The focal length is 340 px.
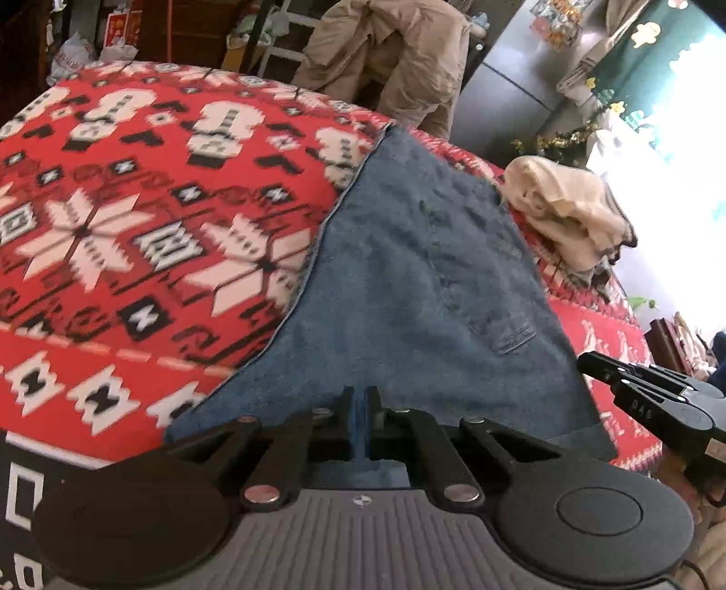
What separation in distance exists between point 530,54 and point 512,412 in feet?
5.526

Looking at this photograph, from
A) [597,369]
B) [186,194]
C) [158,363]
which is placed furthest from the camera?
[597,369]

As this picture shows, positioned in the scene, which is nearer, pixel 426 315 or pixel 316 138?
pixel 426 315

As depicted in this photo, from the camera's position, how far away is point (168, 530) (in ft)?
0.142

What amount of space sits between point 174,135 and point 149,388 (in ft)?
0.761

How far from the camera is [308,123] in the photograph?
338 millimetres

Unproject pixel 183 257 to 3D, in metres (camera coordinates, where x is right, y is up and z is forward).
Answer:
(-0.108, 0.035, 0.180)

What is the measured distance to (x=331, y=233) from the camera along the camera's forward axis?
21.2 cm

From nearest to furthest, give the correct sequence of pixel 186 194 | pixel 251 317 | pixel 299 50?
pixel 251 317, pixel 186 194, pixel 299 50

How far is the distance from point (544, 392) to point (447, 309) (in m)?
0.105

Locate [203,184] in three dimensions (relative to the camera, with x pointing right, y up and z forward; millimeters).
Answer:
(-119, 98, 219)

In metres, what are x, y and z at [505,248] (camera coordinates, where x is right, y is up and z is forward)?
(0.138, 0.065, 0.303)

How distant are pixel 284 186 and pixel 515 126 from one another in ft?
5.512

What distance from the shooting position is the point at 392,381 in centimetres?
18.5

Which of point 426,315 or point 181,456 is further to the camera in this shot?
point 426,315

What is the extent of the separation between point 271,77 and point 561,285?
1.802 metres

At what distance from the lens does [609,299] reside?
1.410 ft

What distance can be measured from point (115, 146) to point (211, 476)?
0.286m

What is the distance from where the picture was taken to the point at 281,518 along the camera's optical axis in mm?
52

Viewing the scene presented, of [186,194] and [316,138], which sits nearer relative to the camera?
[186,194]

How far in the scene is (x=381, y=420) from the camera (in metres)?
0.108

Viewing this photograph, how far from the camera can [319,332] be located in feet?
0.581

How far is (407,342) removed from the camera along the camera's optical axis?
0.670 feet
